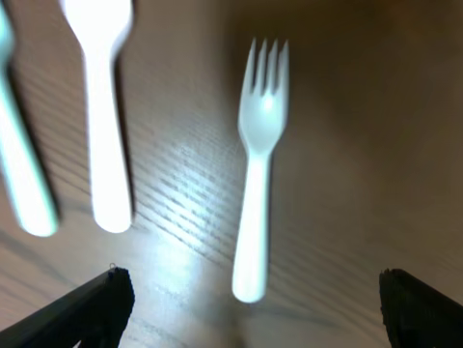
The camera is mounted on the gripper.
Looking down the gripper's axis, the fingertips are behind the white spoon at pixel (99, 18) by 11 cm.
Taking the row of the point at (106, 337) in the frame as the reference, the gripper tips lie above it.
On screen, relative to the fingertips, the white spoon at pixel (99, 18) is higher.
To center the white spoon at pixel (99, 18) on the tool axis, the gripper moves 8 cm to the left and 7 cm up.
